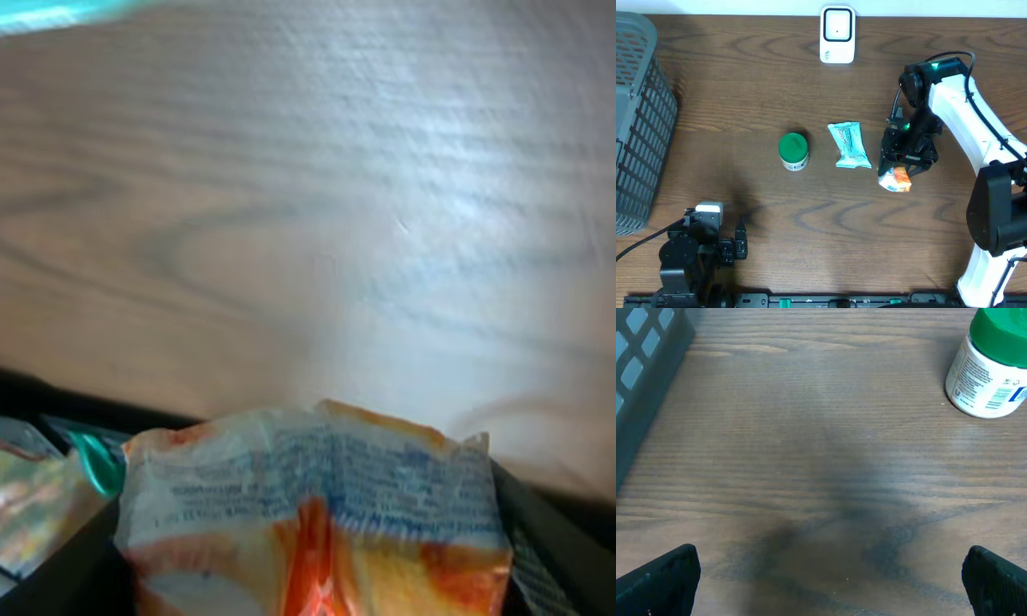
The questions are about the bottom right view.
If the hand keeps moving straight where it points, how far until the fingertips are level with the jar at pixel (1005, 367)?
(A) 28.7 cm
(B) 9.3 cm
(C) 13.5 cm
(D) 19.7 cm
(C)

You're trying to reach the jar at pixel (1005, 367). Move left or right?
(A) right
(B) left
(A)

